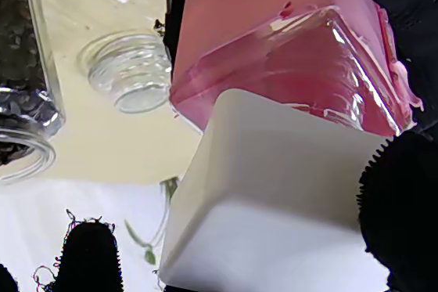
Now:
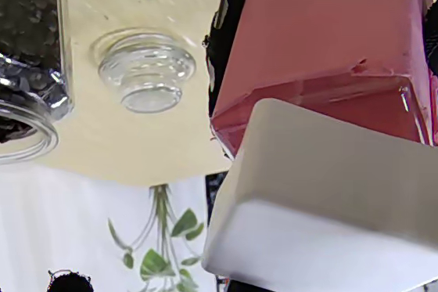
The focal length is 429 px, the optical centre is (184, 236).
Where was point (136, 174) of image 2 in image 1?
[141, 171]
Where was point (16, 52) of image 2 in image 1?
[2, 79]
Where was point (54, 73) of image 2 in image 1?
[41, 93]
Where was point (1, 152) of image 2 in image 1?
[6, 173]
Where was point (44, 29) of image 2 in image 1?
[25, 53]
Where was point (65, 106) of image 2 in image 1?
[57, 121]
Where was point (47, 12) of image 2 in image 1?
[25, 36]
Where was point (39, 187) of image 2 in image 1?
[53, 199]
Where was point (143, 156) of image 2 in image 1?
[148, 153]
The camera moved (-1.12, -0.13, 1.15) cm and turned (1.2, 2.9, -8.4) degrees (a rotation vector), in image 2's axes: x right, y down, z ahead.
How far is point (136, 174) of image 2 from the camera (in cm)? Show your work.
Match in image 1: (141, 171)
Lens distortion: small
With the camera's turn undone = (141, 171) rotated by (-1.2, -2.9, 8.4) degrees = (129, 173)
Shift in x = 129 - 136 = -7 px, too small to triangulate
Estimated depth ≈ 89.4 cm
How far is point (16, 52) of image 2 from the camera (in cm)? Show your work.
Match in image 1: (2, 79)
Lens distortion: small
With the camera's turn undone = (2, 79) rotated by (-1.2, -2.9, 8.4) degrees = (2, 59)
Shift in x = 2 - 16 = -14 px
Pixels from centre = 2 - 184 = -182 px
Depth = (focal length * move right - pixels from centre * move ahead) / shift = (429 * (-1.12) - (-182) * 1.15) / (-14) = (-480.48 - (-209.3)) / (-14) = -271.18 / (-14) = 19.4 cm
